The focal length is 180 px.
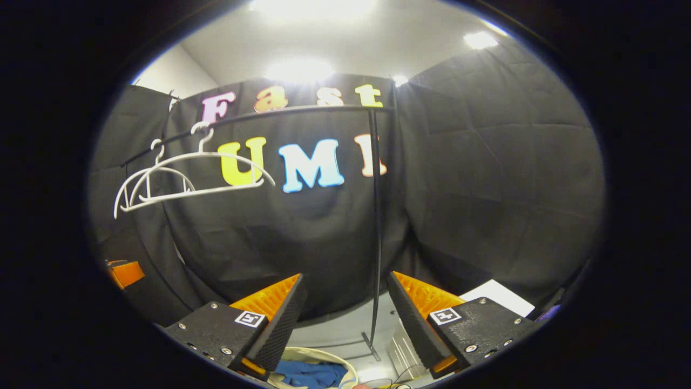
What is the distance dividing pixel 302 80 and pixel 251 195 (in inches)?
36.62

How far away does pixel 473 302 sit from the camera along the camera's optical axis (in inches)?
2.54

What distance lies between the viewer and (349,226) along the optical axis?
39.19 inches

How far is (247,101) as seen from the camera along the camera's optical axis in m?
0.83

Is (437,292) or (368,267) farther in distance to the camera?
(368,267)

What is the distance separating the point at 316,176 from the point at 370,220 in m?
0.44

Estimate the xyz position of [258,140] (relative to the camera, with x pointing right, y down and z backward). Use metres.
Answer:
(-0.530, -0.395, -0.887)

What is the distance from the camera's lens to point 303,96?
3.016 ft

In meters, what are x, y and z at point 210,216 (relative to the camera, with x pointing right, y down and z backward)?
(-0.804, 0.119, -0.778)

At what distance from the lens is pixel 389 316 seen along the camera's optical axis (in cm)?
90.0

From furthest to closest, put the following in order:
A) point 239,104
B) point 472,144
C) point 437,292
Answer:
point 239,104, point 472,144, point 437,292

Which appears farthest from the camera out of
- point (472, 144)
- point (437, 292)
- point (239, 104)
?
point (239, 104)

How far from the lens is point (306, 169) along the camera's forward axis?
949 mm

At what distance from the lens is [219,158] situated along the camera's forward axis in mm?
828

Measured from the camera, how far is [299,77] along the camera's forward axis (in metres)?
0.90

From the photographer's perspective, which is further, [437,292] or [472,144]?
[472,144]

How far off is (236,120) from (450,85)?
41.48 inches

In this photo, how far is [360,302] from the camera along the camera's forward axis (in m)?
1.06

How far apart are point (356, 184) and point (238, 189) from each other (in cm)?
68.6

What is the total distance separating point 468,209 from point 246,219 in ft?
3.77

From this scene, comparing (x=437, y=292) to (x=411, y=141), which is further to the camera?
(x=411, y=141)

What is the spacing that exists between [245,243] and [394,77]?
1.76 m

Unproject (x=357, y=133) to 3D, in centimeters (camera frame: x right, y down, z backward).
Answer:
(6.1, -46.2, -101.2)
